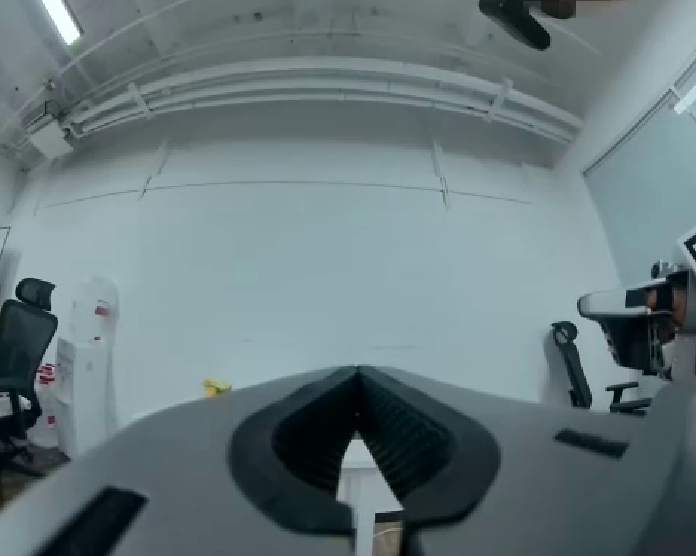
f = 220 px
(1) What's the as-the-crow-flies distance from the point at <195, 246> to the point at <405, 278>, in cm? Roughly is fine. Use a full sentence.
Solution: A straight line from the point at <195, 246> to the point at <405, 278> would be 129 centimeters long.
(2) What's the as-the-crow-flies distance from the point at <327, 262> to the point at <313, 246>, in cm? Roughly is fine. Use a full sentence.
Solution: A straight line from the point at <327, 262> to the point at <313, 246> would be 13 centimeters long.
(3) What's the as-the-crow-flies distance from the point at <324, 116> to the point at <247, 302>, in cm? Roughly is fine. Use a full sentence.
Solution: A straight line from the point at <324, 116> to the point at <247, 302> would be 160 centimeters long.
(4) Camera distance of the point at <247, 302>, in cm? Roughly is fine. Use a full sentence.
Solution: From where the picture was taken, the point at <247, 302> is about 118 centimeters away.
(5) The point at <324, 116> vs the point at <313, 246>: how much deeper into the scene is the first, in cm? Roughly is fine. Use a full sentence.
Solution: The range offset of the point at <324, 116> beyond the point at <313, 246> is 33 centimeters.
